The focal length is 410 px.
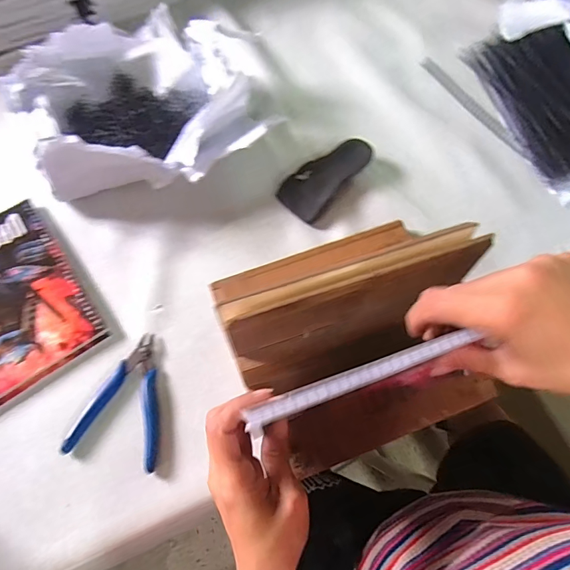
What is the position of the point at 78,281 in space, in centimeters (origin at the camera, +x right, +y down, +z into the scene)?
(-21.5, -0.3, 42.2)

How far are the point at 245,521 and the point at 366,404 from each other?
6.04 inches

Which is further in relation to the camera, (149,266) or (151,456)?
(149,266)

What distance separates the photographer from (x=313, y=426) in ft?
1.116

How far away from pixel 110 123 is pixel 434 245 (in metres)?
0.391

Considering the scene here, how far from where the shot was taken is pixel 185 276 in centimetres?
43.4

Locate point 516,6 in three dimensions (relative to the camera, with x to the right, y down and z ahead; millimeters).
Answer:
(270, -323, 502)

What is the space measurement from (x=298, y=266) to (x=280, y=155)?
0.596 ft

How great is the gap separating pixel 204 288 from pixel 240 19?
434 millimetres

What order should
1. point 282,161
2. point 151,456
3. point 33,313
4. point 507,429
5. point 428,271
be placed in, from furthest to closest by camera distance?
point 507,429 > point 282,161 > point 33,313 > point 151,456 > point 428,271

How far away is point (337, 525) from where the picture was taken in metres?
0.453

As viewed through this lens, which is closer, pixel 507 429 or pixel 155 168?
pixel 155 168

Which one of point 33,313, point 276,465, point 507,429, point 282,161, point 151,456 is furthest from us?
point 507,429

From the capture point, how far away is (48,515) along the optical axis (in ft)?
1.072

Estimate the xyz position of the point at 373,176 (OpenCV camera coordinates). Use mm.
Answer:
(101, -124, 480)

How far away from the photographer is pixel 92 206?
0.474 meters

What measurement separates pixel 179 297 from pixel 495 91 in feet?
1.565

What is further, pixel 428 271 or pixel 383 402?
pixel 383 402

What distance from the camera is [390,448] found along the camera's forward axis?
1.099 meters

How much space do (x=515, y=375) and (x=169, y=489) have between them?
0.287 m

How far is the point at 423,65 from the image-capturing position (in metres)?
0.573

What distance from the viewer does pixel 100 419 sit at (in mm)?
363

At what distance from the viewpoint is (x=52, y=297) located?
1.342 ft
